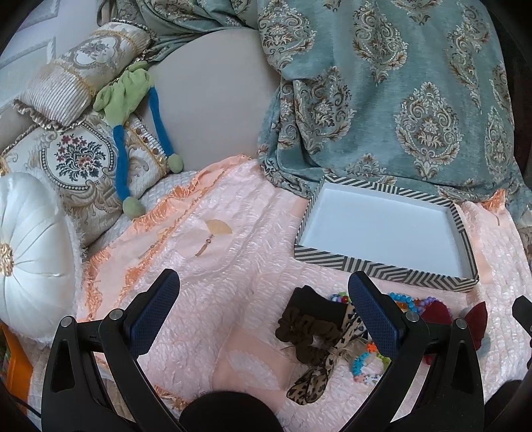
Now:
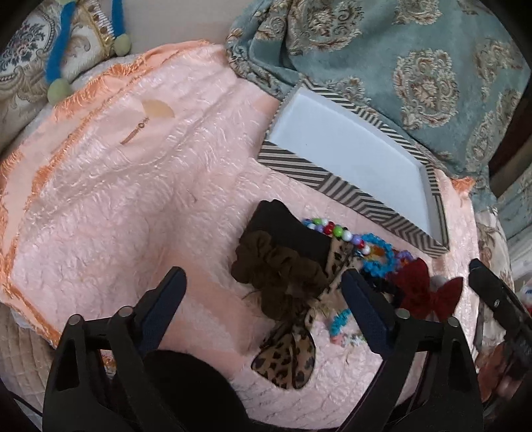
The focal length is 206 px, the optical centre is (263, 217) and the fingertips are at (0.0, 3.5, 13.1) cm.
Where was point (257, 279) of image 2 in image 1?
[293, 338]
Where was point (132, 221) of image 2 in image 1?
[210, 308]
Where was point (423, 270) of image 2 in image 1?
[441, 309]
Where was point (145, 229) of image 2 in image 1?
[219, 313]
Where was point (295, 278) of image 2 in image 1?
[320, 336]
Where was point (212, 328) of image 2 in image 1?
[264, 373]
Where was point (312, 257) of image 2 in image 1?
[331, 320]
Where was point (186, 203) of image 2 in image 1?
[246, 295]
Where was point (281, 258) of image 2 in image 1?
[302, 322]
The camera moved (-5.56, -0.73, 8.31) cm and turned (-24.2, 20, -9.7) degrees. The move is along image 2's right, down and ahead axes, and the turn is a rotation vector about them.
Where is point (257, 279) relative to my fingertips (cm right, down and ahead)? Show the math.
Match in image 1: (293, 338)
Lens distortion: large, but it mostly cancels out here
With the camera's turn undone = (293, 338) rotated by (24.2, -20, 9.7) degrees = (209, 238)
Shift in x = 209 - 257 = -48 px
Pixels from centre = 209 - 263 = -54 px
Depth = (focal length * move right - pixels from centre * move ahead) / shift = (206 * (-5.56) - (-54) * 8.31) / (-48) = (-1145.36 - (-448.74)) / (-48) = -696.62 / (-48) = 14.5 cm
Right of the camera = (x - centre x) * depth / focal length = (257 - 263) * 14.5 / 206 = -0.4 cm
Down from the camera = (y - centre y) * depth / focal length = (279 - 217) * 14.5 / 206 = 4.4 cm
From the fingertips = (right, down, depth) - fingertips = (-0.4, 4.4, 14.5) - (0.0, 3.5, 13.1) = (-0.4, 0.9, 1.4) cm
Between the fingers? maybe
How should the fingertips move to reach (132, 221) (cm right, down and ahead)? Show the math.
Match in image 1: (210, 308)
Lens distortion: too large to triangulate
Depth by eye ≈ 14.7 cm
Right of the camera ≈ -11.0 cm
Down from the camera ≈ 0.3 cm
From the fingertips = (right, down, depth) - fingertips = (-11.0, 0.3, 14.7) - (0.0, 3.5, 13.1) = (-11.0, -3.2, 1.6) cm
Between the fingers? no
